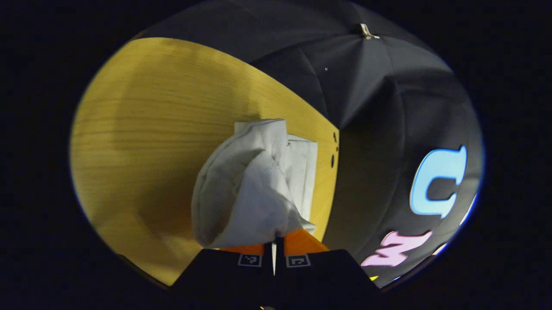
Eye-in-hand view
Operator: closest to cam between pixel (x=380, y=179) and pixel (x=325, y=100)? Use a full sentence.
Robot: Of pixel (x=380, y=179) and pixel (x=325, y=100), the camera is closer to pixel (x=380, y=179).
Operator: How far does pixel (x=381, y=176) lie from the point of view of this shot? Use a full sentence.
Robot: The distance between the camera and pixel (x=381, y=176) comes out to 37.0 cm.
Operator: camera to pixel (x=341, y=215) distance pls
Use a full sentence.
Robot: From the look of it, pixel (x=341, y=215) is 48.7 cm from the camera.
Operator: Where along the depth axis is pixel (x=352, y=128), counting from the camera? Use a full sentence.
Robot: From the lens, pixel (x=352, y=128) is about 45.3 cm away.
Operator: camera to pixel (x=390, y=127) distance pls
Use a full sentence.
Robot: The camera sees pixel (x=390, y=127) at a depth of 33.2 cm.
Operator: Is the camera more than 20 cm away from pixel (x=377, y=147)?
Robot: Yes
